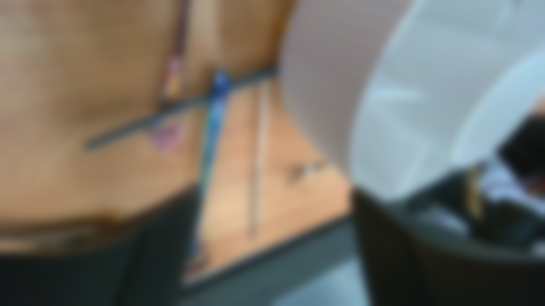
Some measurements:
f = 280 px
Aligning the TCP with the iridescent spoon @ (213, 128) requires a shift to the left.
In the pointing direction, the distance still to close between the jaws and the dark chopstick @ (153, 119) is 40 mm.
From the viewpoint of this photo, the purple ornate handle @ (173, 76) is 159 mm away.
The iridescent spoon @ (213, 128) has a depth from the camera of 184 mm.
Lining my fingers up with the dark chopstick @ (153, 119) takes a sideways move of 73 mm to the left.
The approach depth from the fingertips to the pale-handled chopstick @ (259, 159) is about 66 mm.
